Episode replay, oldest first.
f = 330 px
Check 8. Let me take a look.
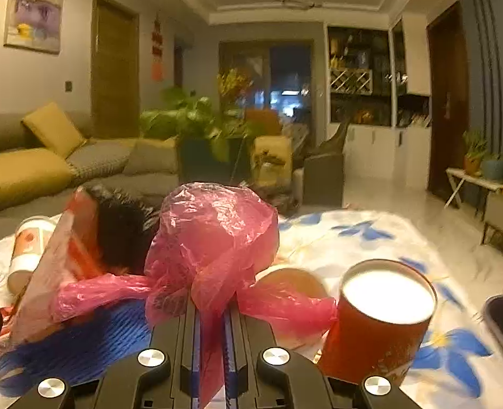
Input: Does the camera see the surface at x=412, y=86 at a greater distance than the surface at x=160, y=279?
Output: yes
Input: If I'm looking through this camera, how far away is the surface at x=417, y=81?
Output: 3.83 m
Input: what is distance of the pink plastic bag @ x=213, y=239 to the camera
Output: 0.11 m
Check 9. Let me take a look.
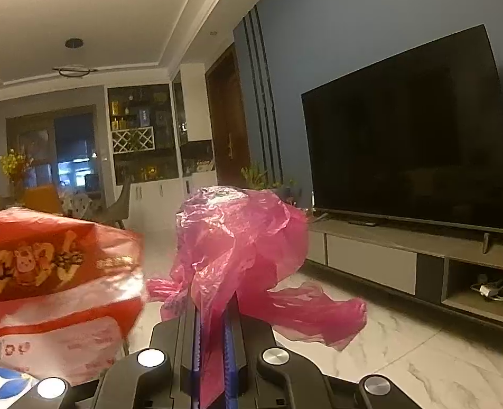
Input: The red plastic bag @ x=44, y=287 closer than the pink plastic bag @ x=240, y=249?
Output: no
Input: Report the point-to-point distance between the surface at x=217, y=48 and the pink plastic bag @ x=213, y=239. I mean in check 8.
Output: 5.47 m
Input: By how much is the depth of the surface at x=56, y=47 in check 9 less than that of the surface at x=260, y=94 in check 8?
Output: 1.77 m
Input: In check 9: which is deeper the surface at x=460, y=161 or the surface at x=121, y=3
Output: the surface at x=121, y=3
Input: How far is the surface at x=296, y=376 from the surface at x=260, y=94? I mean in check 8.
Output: 5.23 m
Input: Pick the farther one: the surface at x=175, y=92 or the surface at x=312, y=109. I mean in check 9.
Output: the surface at x=175, y=92
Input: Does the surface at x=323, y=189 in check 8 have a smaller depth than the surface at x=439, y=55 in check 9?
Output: no
